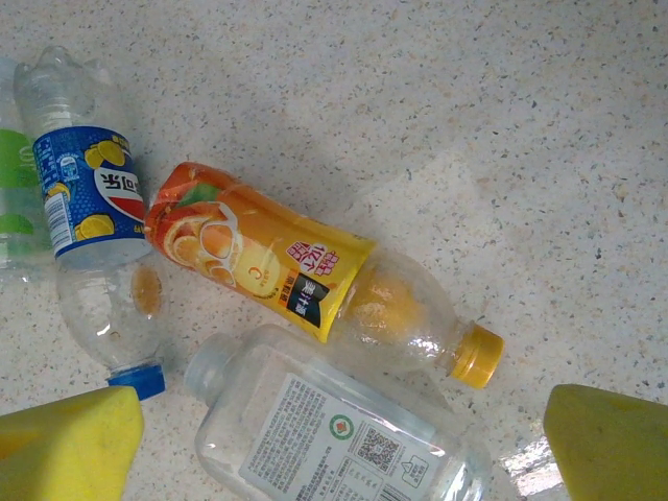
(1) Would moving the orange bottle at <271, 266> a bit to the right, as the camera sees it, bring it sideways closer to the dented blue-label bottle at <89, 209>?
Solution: no
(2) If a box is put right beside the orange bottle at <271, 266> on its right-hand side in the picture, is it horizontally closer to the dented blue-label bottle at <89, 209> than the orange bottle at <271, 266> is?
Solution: no
